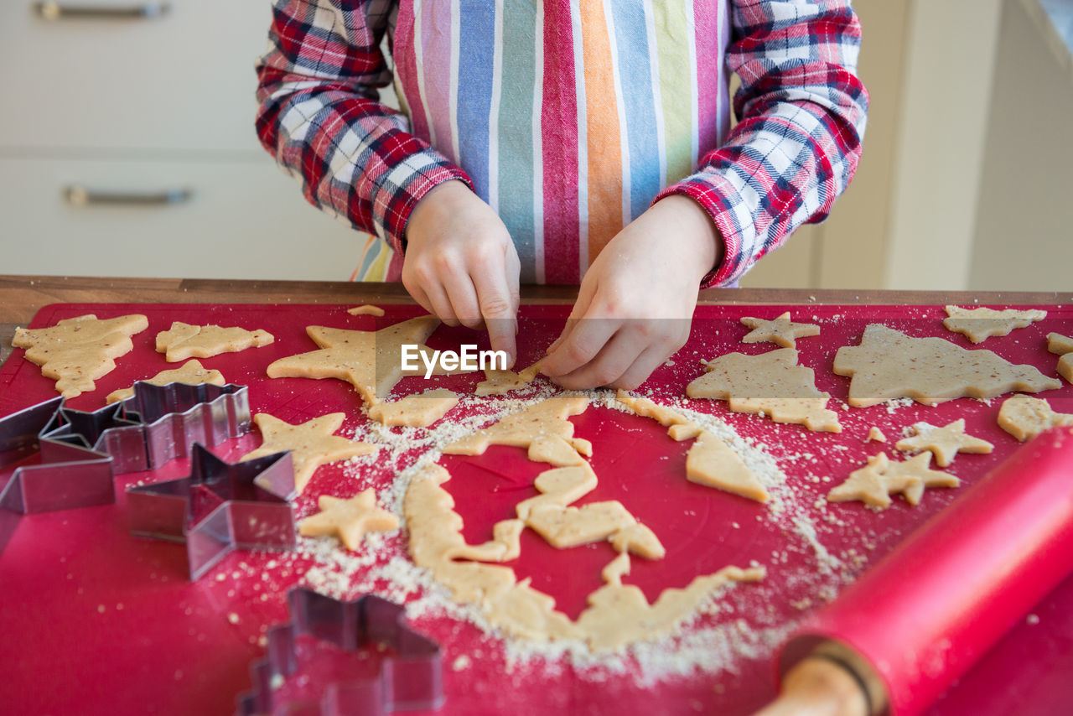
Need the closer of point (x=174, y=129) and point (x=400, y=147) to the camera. point (x=400, y=147)
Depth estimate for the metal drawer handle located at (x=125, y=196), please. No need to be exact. 1449 millimeters
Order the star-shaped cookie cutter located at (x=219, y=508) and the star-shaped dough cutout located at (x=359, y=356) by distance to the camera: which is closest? the star-shaped cookie cutter
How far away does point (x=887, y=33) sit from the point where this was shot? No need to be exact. 1380 millimeters
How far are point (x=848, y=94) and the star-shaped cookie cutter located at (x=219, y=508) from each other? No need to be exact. 492 millimeters
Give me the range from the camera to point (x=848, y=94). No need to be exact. 839 millimeters
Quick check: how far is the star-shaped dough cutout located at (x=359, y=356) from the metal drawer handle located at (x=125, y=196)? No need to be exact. 786 millimeters
